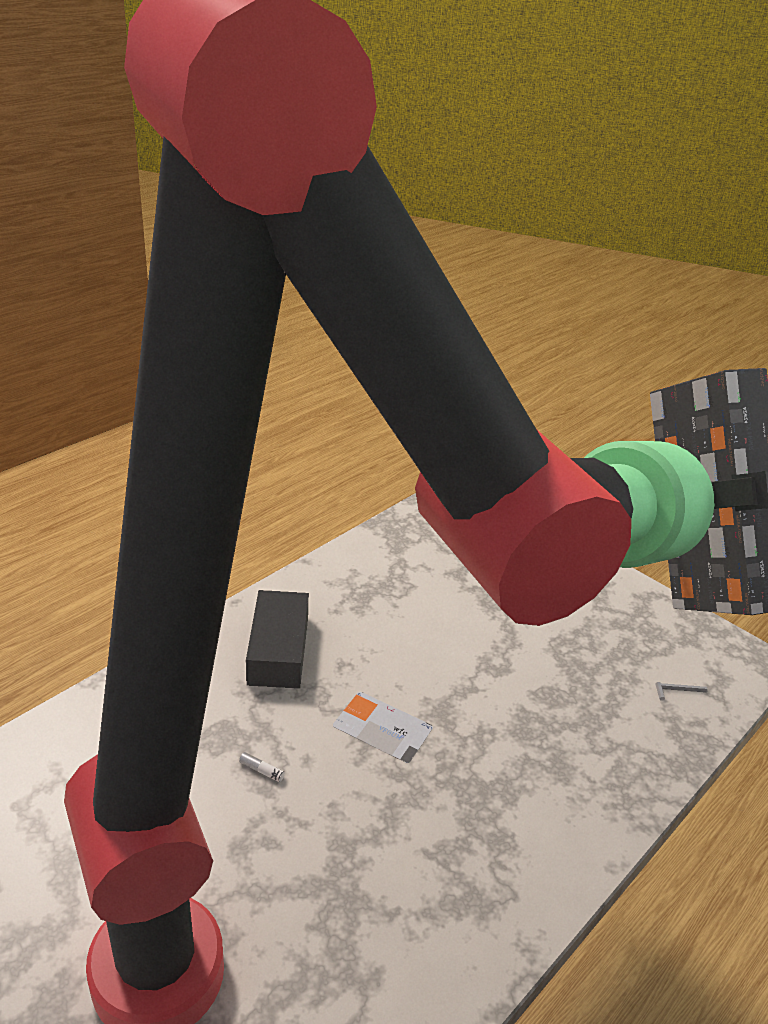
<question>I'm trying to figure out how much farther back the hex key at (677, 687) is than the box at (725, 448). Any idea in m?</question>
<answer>0.34</answer>
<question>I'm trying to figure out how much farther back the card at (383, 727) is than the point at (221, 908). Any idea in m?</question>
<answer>0.16</answer>
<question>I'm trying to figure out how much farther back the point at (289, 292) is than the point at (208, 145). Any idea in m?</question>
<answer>3.18</answer>
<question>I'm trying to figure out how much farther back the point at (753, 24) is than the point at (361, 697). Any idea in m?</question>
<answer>2.58</answer>
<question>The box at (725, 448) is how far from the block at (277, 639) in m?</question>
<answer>0.49</answer>
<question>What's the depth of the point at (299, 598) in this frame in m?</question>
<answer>0.99</answer>
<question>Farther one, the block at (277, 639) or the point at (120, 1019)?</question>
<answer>block at (277, 639)</answer>
